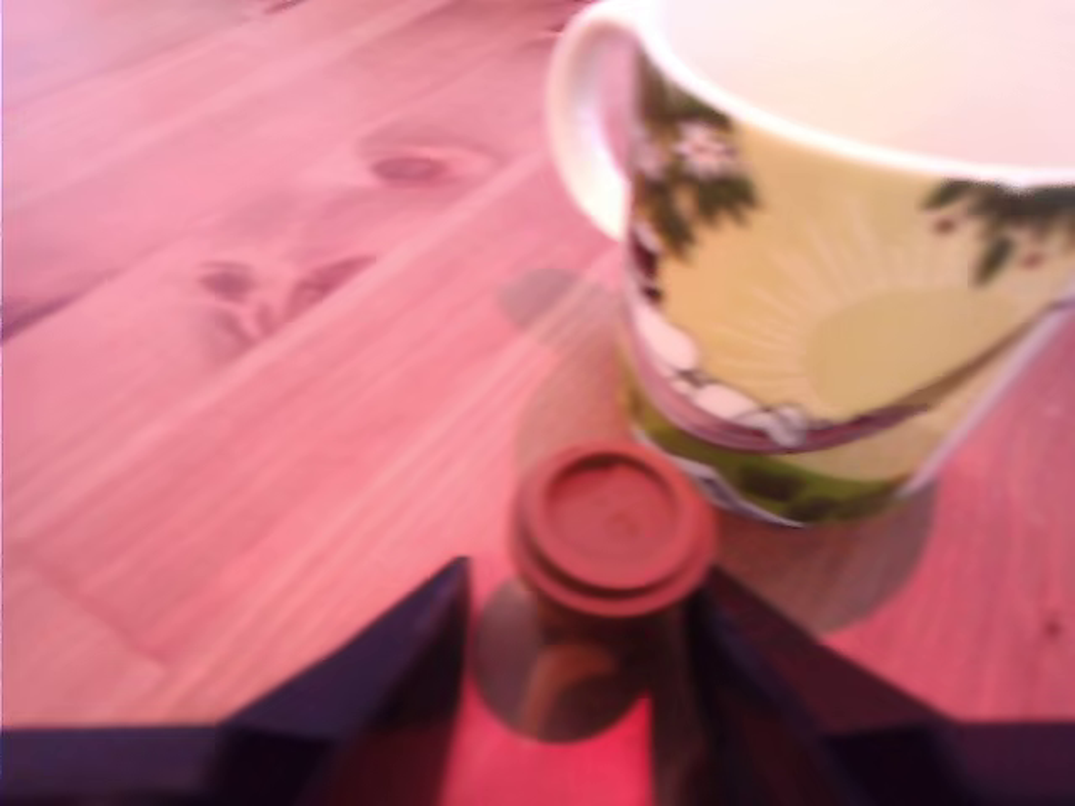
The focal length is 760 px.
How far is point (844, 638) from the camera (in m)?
0.133
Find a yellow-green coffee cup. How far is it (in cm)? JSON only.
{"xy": [807, 336], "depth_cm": 11.0}
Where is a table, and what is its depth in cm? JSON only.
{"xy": [254, 422], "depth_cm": 16.1}
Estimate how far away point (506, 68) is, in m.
0.277
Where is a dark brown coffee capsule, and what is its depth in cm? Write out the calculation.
Pixel: (612, 531)
Endpoints: (513, 528), (714, 528)
Apparent span = 714 - 513 = 201 px
Physical span ≈ 3.1 cm
Distance = focal length · physical span / apparent span = 760 · 3.1 / 201 = 11.7 cm
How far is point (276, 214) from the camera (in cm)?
21.2
